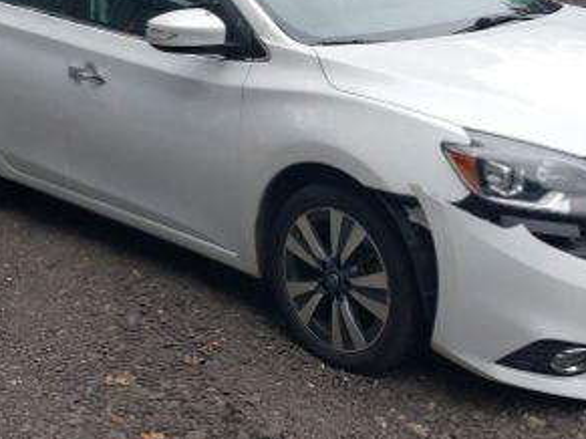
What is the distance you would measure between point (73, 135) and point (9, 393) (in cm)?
137

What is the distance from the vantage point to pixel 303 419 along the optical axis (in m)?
3.55

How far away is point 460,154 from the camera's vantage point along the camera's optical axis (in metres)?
3.31

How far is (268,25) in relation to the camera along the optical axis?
3996mm

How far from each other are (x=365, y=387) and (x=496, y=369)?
19.7 inches

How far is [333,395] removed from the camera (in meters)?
3.68

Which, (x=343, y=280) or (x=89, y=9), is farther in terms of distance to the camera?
(x=89, y=9)

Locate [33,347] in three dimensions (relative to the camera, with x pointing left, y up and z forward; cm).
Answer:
(99, -49, 414)

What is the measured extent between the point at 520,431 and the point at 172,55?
197 cm

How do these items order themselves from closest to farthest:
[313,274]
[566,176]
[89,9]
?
[566,176]
[313,274]
[89,9]

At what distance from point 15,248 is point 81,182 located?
59cm

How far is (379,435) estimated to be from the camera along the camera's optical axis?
11.3 feet

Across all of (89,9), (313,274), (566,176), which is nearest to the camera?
(566,176)

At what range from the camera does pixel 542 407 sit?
3562 millimetres

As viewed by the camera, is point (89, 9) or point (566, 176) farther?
point (89, 9)

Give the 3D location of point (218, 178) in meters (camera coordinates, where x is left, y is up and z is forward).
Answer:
(0.28, 0.16, 4.10)

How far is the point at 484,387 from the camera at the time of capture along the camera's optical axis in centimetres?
369

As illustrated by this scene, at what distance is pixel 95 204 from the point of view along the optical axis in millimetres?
4811

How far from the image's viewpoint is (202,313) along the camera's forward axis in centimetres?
436

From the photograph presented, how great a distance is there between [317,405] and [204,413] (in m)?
0.38

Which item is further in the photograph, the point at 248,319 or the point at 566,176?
the point at 248,319

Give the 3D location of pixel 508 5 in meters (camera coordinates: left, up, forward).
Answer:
(-0.94, 0.94, 4.66)

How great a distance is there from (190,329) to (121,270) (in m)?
0.72
